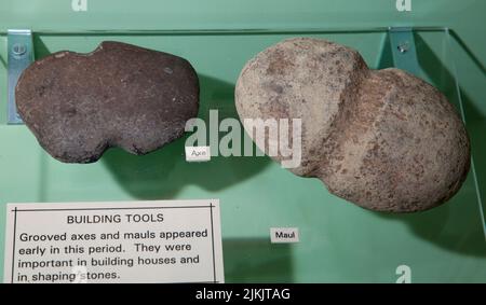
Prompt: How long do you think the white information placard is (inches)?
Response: Along its longest axis, the white information placard measures 5.6 inches.

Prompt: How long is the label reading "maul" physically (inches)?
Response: Measured end to end, the label reading "maul" is approximately 0.8 inches.

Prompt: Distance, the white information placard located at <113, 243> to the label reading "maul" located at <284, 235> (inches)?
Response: The Euclidean distance from the white information placard located at <113, 243> to the label reading "maul" located at <284, 235> measures 5.4 inches.

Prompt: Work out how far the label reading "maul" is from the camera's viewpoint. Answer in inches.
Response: Looking through the camera, the label reading "maul" is about 27.6 inches away.

